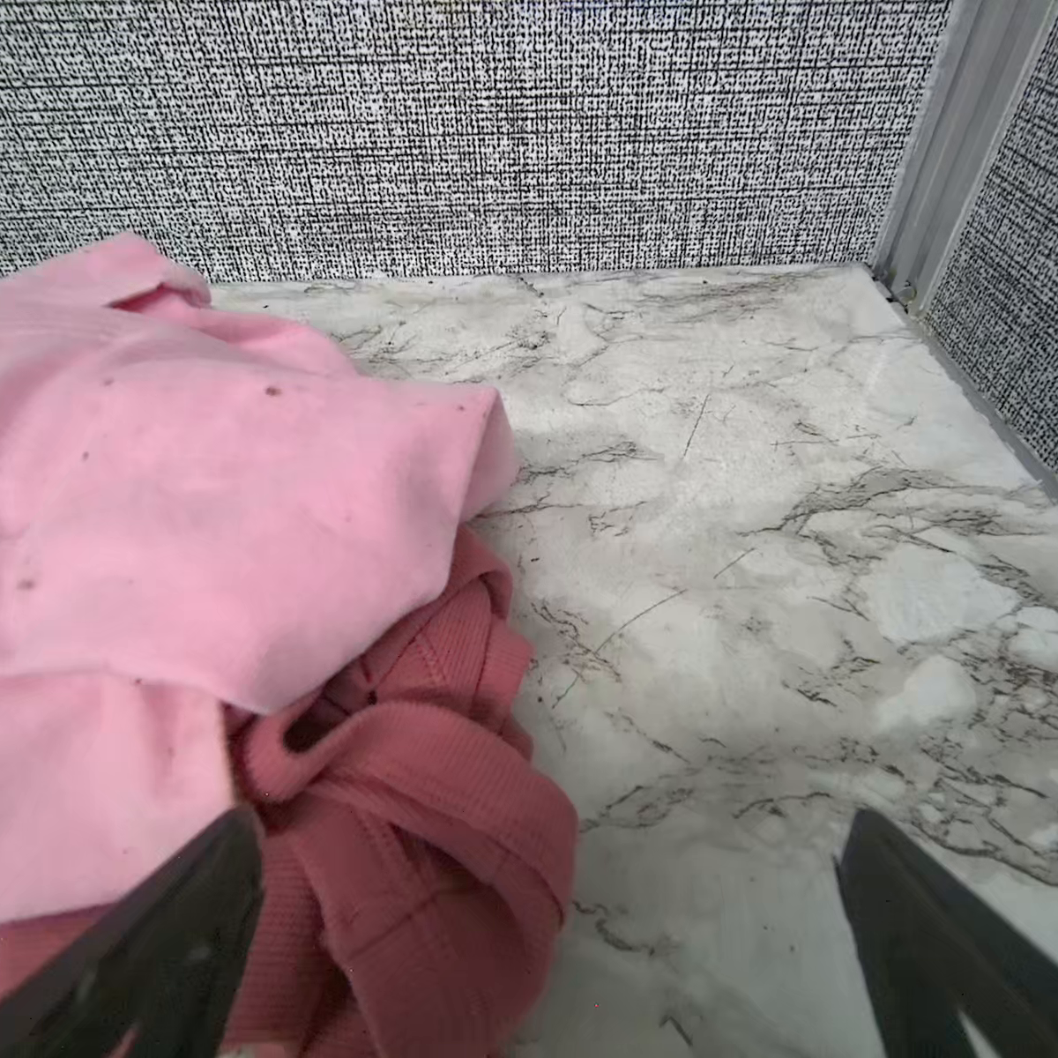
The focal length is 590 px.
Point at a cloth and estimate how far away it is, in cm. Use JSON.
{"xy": [382, 791], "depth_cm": 12.7}
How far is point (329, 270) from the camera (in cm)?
43.7
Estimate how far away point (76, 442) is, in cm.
14.9
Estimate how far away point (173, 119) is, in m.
0.380
